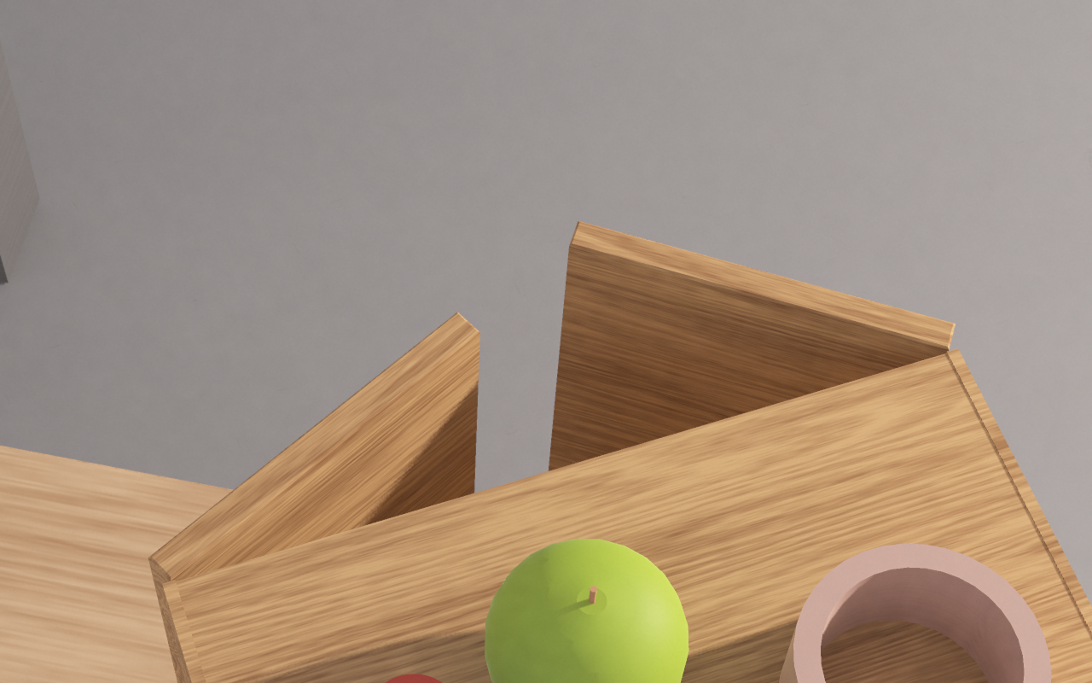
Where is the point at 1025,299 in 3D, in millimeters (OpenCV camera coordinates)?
(492, -43, 2382)

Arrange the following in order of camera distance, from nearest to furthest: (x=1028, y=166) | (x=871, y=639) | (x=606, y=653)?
(x=606, y=653), (x=871, y=639), (x=1028, y=166)

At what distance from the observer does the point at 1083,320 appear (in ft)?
7.781

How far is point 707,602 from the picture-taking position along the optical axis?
3.028 feet

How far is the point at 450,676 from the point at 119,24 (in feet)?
5.700

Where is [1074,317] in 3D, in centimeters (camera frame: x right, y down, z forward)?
(54.1, -2.5, 237.3)

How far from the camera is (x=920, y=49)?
8.356 feet

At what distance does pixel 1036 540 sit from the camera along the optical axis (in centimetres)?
94.3

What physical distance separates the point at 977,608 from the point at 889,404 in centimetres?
11.6

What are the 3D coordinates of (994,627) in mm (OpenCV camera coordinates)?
(171, 109, 885)

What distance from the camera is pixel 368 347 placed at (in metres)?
2.318

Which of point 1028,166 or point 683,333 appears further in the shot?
point 1028,166

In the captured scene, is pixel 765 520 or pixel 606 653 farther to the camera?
pixel 765 520

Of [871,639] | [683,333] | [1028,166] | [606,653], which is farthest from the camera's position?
[1028,166]

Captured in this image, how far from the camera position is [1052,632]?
923 mm

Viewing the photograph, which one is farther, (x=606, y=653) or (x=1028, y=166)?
(x=1028, y=166)

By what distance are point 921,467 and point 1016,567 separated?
5.7cm

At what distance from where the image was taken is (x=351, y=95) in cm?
248.1

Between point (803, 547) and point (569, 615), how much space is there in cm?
13.7

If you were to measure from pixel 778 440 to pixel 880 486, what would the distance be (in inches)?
1.81

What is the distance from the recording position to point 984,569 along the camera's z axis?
2.894ft

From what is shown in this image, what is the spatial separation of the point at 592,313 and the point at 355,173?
55.33 inches

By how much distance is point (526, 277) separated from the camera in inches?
93.30
